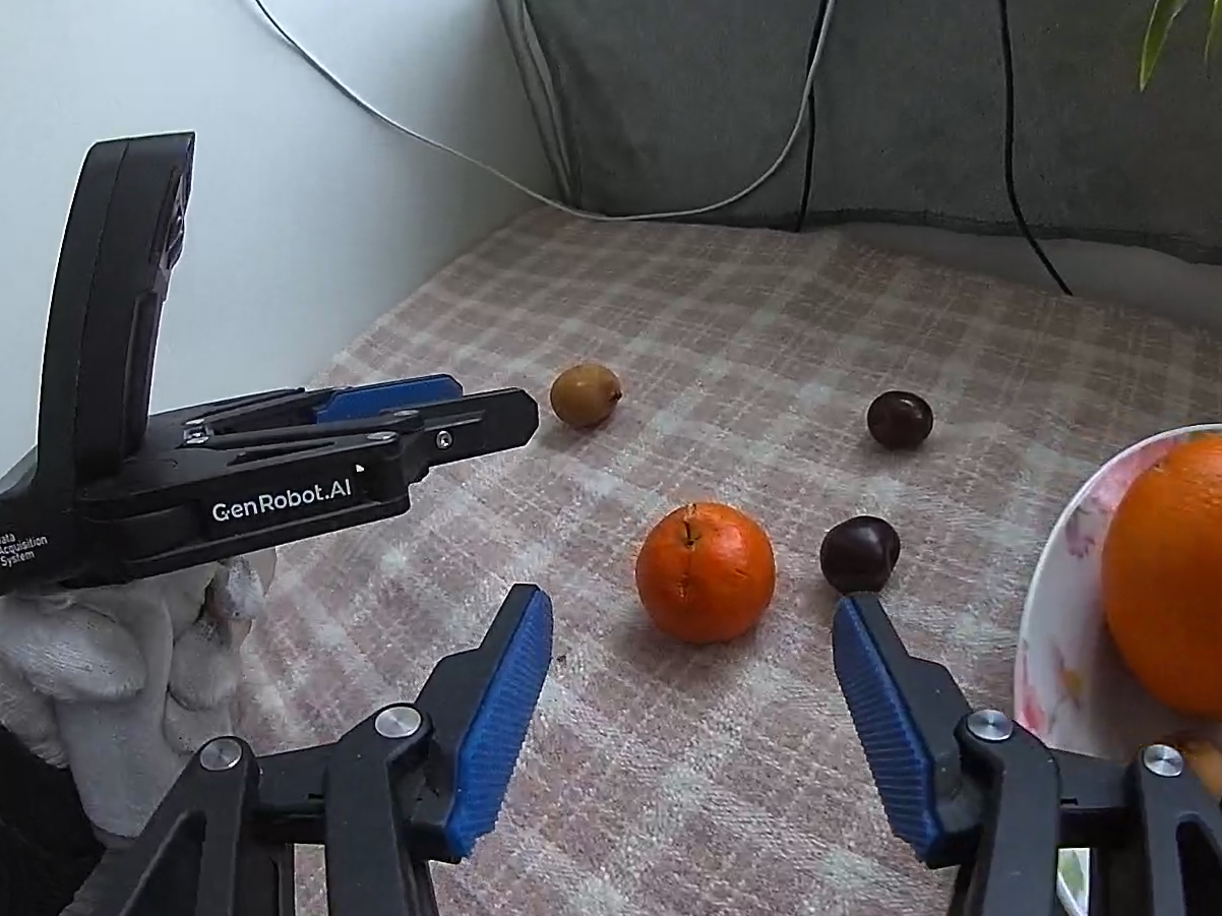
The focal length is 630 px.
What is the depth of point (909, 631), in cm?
17.1
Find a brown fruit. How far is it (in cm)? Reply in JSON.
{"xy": [583, 394], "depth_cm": 25.8}
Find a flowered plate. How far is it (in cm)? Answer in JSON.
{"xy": [1080, 697], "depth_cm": 12.2}
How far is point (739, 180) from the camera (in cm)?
38.1
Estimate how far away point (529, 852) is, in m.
0.141
